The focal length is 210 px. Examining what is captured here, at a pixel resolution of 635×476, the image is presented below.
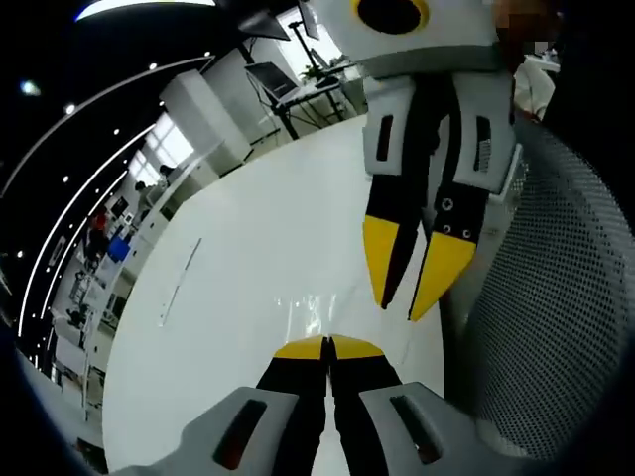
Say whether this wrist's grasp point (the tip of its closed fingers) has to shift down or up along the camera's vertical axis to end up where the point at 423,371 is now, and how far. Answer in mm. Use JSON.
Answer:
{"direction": "down", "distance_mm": 75}

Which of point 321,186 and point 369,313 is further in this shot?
point 321,186

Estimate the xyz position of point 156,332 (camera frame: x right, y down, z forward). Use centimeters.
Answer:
(-44.0, 24.9, 38.0)

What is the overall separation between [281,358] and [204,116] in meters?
4.828

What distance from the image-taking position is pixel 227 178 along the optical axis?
86.3 centimetres

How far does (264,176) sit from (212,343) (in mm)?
515

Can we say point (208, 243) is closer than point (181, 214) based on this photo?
Yes

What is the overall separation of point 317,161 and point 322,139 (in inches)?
6.06

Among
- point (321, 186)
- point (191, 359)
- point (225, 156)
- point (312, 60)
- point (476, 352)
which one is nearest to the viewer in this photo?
point (476, 352)

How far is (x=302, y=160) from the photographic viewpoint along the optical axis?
58.0 cm

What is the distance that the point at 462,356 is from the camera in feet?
0.479

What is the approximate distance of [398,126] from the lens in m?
0.089

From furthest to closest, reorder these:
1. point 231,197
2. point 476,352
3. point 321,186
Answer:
point 231,197 > point 321,186 > point 476,352

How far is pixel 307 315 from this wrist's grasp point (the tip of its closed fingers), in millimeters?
139

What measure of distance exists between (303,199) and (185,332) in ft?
1.243

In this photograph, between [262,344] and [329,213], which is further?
[329,213]

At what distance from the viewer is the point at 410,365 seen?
163 millimetres

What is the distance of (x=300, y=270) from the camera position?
0.309m

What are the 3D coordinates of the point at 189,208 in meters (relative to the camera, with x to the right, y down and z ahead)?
(-0.681, -0.150, 0.903)

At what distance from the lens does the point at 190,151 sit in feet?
13.268

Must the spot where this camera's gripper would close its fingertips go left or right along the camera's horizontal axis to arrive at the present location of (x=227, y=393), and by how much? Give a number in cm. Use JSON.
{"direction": "left", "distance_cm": 13.2}

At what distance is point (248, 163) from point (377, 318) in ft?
2.810

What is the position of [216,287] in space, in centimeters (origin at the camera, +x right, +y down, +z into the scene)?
(-21.3, 9.8, 37.5)

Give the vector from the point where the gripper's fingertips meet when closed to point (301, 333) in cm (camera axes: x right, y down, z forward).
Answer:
(-2.5, 6.7, 11.4)

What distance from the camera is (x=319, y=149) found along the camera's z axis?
0.581 m

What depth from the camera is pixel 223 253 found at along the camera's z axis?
0.443 metres

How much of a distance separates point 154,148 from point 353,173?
6187 mm
